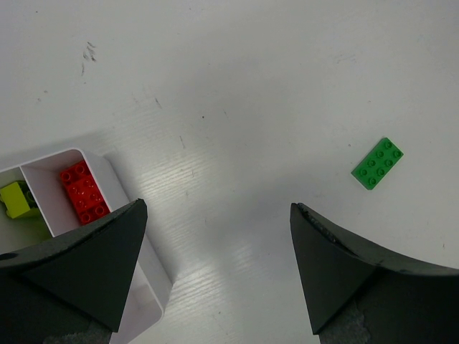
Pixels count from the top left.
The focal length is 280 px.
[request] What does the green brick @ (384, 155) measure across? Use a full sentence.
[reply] In reality, the green brick @ (384, 155) is 3.2 centimeters wide.
